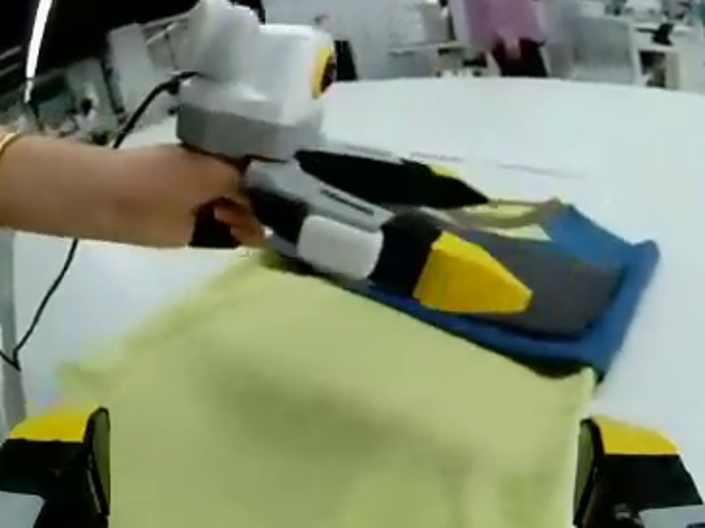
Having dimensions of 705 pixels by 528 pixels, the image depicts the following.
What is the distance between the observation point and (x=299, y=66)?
0.167 m

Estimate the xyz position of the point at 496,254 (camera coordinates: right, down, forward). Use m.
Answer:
(0.117, -0.006, 0.320)

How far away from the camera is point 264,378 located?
26.9cm

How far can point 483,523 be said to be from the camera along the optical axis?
15.7cm

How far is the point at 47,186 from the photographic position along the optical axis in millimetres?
174

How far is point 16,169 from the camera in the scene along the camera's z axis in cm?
16.8

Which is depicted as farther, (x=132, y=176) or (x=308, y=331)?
(x=308, y=331)

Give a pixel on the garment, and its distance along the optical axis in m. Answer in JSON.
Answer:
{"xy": [351, 449], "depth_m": 0.210}

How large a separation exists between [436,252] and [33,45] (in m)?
5.421

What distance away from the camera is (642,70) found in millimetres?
1552

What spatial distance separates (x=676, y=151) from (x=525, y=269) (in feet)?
1.141

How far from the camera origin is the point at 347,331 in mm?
291

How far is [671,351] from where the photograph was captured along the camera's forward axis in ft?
0.649

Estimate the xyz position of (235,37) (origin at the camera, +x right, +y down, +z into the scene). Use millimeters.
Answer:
(-51, -98, 154)

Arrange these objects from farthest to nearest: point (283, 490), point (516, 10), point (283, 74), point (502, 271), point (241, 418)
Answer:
point (516, 10)
point (241, 418)
point (283, 490)
point (283, 74)
point (502, 271)

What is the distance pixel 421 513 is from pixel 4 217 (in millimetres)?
276

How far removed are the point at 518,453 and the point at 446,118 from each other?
627 millimetres

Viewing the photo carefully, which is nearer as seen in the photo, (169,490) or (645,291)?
(169,490)
